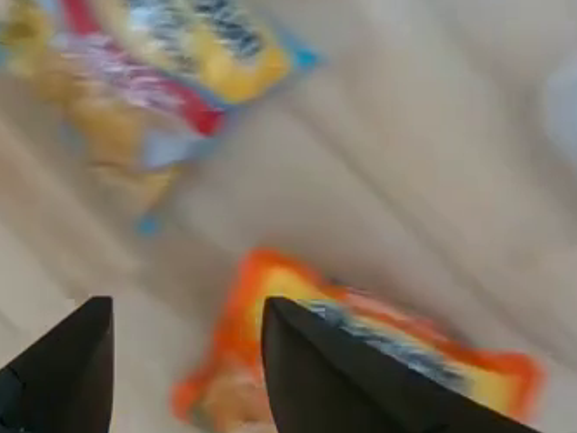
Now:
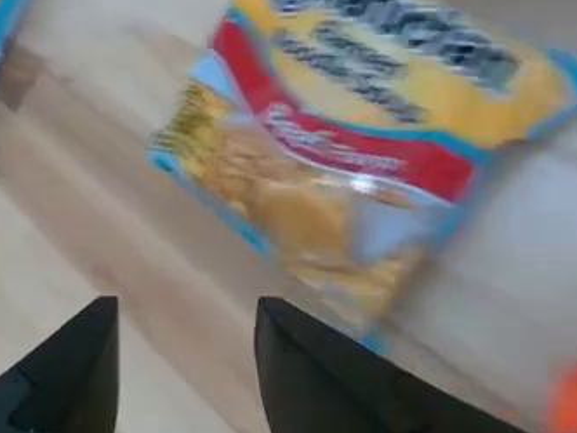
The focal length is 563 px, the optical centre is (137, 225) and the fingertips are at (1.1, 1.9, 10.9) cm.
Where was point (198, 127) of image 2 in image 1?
[27, 37]
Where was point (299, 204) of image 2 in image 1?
[104, 121]
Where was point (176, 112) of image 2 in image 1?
[7, 14]
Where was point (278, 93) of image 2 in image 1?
[96, 22]
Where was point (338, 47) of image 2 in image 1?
out of view
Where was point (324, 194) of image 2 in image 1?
[122, 117]
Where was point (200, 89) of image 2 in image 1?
out of view
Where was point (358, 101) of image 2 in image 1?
[155, 45]
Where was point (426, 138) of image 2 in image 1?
[196, 87]
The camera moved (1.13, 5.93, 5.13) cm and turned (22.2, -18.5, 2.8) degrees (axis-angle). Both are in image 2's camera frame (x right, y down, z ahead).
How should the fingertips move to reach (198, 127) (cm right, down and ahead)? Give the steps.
Match in image 1: (27, 37)
Lens distortion: small
Without the rotation = (27, 37) rotated by (-22.2, 18.5, -2.8) degrees = (210, 265)
Shift in y = 265 - 127 = 138 px
Pixels from centre = 265 - 225 = 40 px
Depth = (focal length * move down - pixels from centre * move ahead) / shift = (563 * 5.93 - 40 * 5.13) / 138 = (3338.59 - 205.2) / 138 = 3133.39 / 138 = 22.7 cm
Right of the camera = (x - centre x) * depth / focal length = (198 - 137) * 22.7 / 563 = 2.5 cm
Down from the camera = (y - centre y) * depth / focal length = (127 - 225) * 22.7 / 563 = -4.0 cm
Offset = (right, down, depth) - fingertips = (2.5, -4.0, 22.7) - (1.1, 1.9, 10.9) = (1.4, -5.9, 11.8) cm
Between the fingers? no
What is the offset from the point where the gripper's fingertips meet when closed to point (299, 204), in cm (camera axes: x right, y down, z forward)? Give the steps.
Match in image 1: (104, 121)
Lens distortion: small
Without the rotation = (104, 121) rotated by (-22.2, 18.5, -2.8) degrees = (292, 341)
Shift in y = 341 - 204 = 137 px
Pixels from centre = 341 - 225 = 116 px
Depth = (focal length * move down - pixels from centre * move ahead) / shift = (563 * 5.93 - 116 * 5.13) / 137 = (3338.59 - 595.08) / 137 = 2743.51 / 137 = 20.0 cm
Right of the camera = (x - centre x) * depth / focal length = (299 - 137) * 20.0 / 563 = 5.8 cm
Down from the camera = (y - centre y) * depth / focal length = (204 - 225) * 20.0 / 563 = -0.7 cm
Offset = (right, down, depth) - fingertips = (5.8, -0.7, 20.0) - (1.1, 1.9, 10.9) = (4.7, -2.6, 9.1) cm
Between the fingers? no
